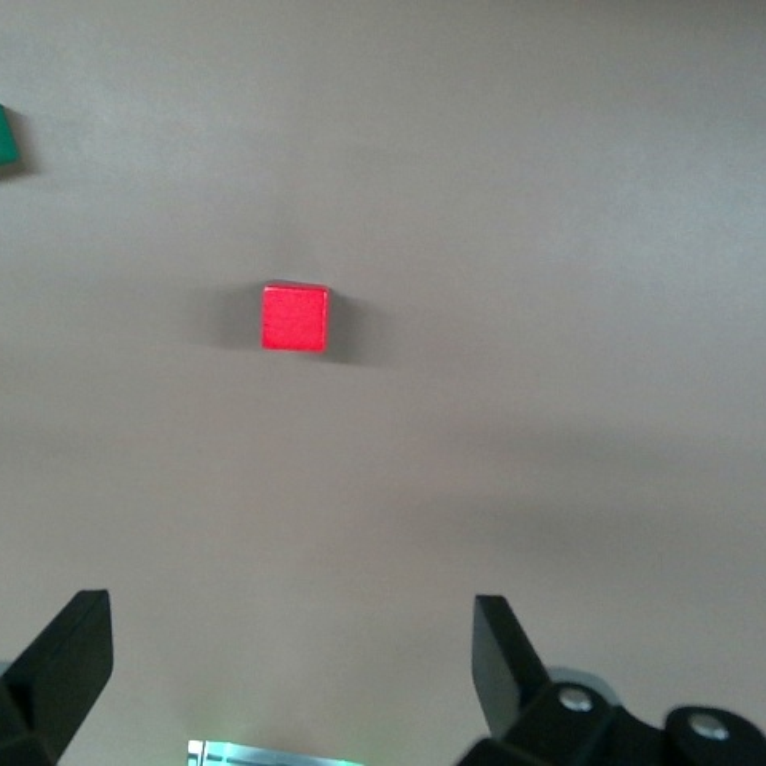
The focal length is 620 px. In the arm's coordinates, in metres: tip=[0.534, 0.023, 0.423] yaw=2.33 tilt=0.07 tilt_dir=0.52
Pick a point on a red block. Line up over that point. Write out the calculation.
Red block: pixel (294, 310)
Going straight down, the gripper lands at: (330, 366)
Gap right in the picture ≈ -0.028 m
Gap up in the picture ≈ 0.057 m
Picture right, in the arm's axes = (cos(yaw), sin(yaw)) = (cos(2.33), sin(2.33)) = (-0.688, 0.725)
Picture up, in the arm's axes = (-sin(yaw), cos(yaw)) = (-0.725, -0.688)
Move = gap right · picture right + gap up · picture up = -0.028 · (-0.688, 0.725) + 0.057 · (-0.725, -0.688) = (-0.022, -0.060) m
New position = tip + move = (0.534, 0.023) + (-0.022, -0.060) = (0.512, -0.037) m
Length of the move = √((-0.022)² + (-0.060)²) = 0.064 m
Already lined up (within 0.02 m)? 0.064 ≥ 0.02, so no
